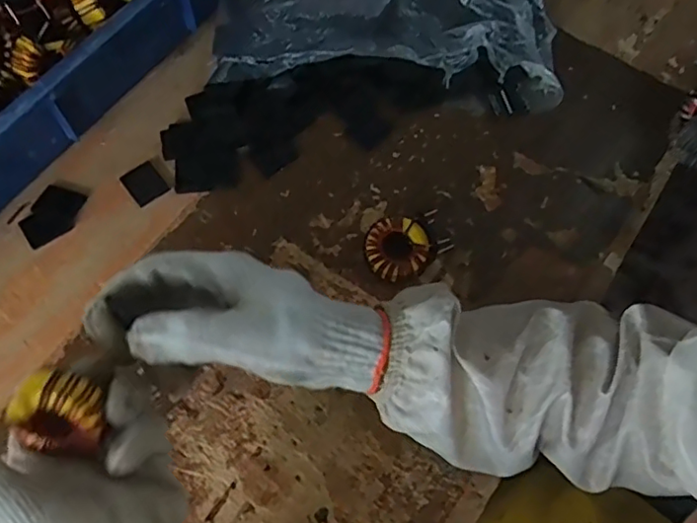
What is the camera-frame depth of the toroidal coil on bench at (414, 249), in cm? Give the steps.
Edge pixels: (363, 246), (453, 246)
Physical span parallel to the image plane ~ 6.9 cm
Span in pixels = 453 - 363 = 90 px
Focal length ~ 590 px
Distance from the camera = focal length * physical span / span in pixels = 590 * 6.9 / 90 = 45.2 cm
